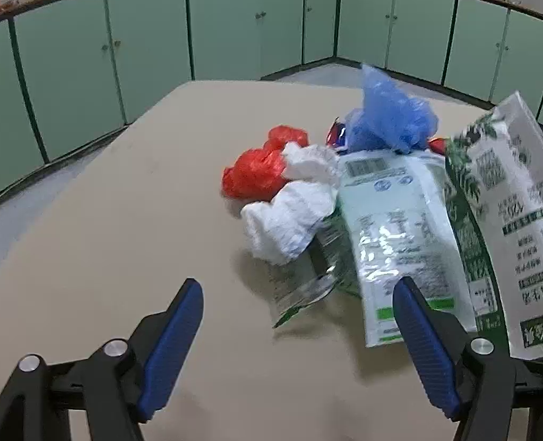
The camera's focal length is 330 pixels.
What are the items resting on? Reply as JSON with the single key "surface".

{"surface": "table"}

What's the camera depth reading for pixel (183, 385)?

15.7 cm.

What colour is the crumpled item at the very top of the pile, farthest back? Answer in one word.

Blue

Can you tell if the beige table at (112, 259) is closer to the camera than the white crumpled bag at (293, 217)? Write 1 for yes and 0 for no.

0

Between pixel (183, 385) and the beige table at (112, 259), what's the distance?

11.4 cm.

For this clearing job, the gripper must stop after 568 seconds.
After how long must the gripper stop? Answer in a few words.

568 seconds

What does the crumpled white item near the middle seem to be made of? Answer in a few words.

Thin plastic

